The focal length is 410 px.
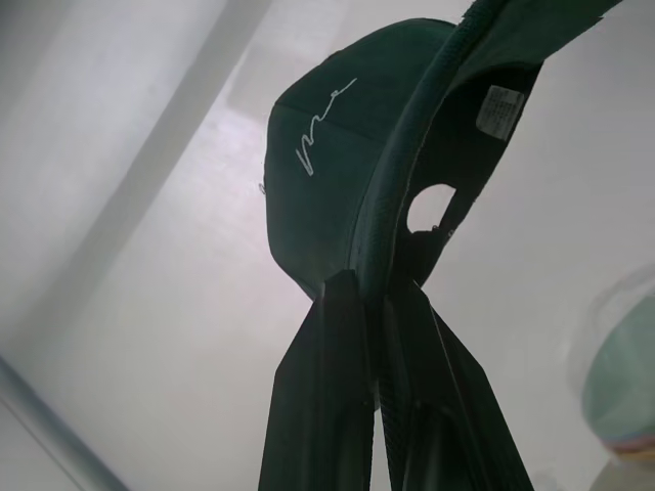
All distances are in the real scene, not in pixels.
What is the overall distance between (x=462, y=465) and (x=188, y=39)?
0.948m

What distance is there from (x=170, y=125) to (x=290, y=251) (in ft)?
2.432

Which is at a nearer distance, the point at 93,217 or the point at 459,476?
the point at 459,476

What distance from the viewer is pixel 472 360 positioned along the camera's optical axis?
73 millimetres

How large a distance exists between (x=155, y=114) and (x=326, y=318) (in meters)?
0.896

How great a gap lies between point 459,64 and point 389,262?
4.5 centimetres

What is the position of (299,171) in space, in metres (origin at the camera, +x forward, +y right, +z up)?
(0.182, -0.013, 0.034)

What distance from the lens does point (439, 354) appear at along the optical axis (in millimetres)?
69

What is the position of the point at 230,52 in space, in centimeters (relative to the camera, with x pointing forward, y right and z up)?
(79.8, -19.3, 38.9)

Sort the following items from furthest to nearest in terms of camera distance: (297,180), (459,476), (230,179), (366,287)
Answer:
(230,179)
(297,180)
(366,287)
(459,476)

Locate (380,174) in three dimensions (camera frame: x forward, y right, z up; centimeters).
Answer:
(8.9, 1.1, 1.6)

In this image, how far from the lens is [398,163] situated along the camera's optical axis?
0.087 metres

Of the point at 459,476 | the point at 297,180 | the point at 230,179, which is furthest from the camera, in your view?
the point at 230,179

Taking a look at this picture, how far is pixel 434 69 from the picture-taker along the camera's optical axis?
0.087 meters

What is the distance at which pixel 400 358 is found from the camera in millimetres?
69

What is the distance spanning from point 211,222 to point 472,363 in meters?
0.765

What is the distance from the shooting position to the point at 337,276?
0.092 m

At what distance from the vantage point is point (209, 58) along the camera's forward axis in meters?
0.810

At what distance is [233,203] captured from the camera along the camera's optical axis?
0.781 metres

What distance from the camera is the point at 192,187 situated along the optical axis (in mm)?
807

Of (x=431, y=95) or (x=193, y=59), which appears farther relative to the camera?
(x=193, y=59)

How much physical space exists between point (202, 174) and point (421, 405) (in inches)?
31.64

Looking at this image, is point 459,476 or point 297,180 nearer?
point 459,476
